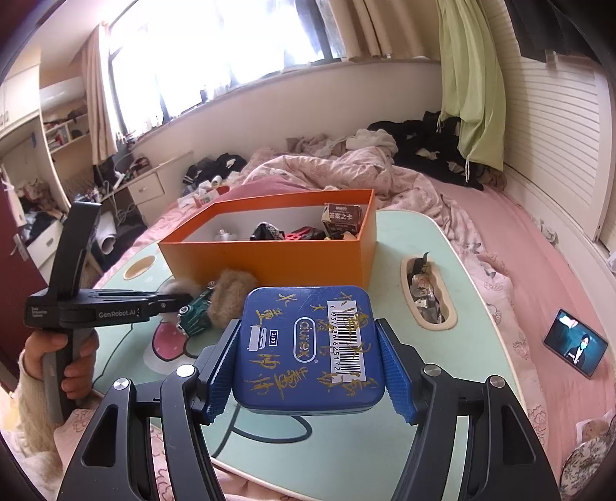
Report the point-to-point distance between the box at (x=270, y=258) and the blue tin at (x=308, y=347). (in metres) No need to be exact. 0.11m.
At what distance from the camera does the blue tin at (x=308, y=347) appear? (in metres) No need to be exact. 0.09m.
How far is the surface at (x=192, y=79) from where the picture was taken? (in metres) No need to be exact. 1.19m.
